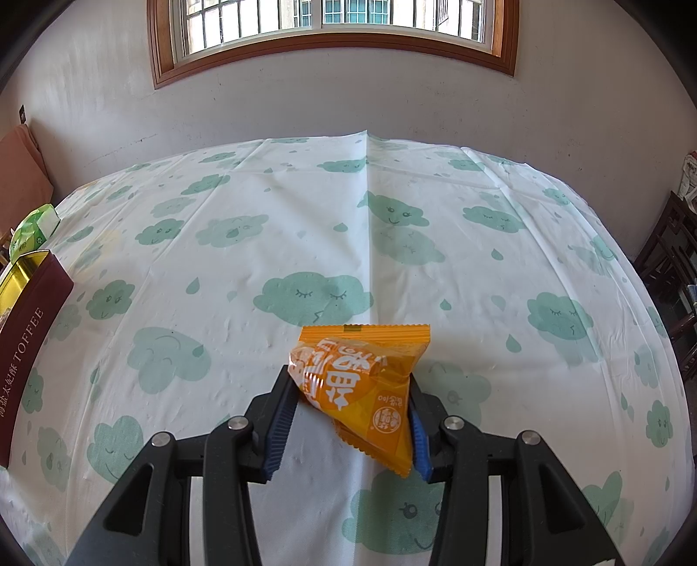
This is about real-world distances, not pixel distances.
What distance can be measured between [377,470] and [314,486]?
0.092 ft

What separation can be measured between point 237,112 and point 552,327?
4.041 feet

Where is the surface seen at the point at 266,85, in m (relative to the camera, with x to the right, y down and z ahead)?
(-0.303, -0.853, 0.772)

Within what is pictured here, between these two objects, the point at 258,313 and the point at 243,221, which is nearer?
the point at 258,313

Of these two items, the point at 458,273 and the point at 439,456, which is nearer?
the point at 439,456

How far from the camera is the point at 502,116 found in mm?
747

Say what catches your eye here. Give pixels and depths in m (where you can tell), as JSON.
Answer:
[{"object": "gold-lined metal tin", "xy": [31, 340]}, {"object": "orange foil snack packet", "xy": [366, 383], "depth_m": 0.089}]

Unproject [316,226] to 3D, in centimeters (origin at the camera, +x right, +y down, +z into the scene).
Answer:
(-2.2, -6.0, 21.1)

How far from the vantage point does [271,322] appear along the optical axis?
0.495 ft

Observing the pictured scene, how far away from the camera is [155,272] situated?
18.1cm

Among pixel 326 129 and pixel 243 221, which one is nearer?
pixel 243 221

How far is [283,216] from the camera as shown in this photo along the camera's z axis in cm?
22.3

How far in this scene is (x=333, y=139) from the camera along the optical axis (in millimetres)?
382

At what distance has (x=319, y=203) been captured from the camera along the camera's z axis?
0.773ft

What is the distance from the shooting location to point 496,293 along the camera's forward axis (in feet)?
0.542

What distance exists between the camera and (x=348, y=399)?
87 mm

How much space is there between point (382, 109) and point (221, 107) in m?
0.676

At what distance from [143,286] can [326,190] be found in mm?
192
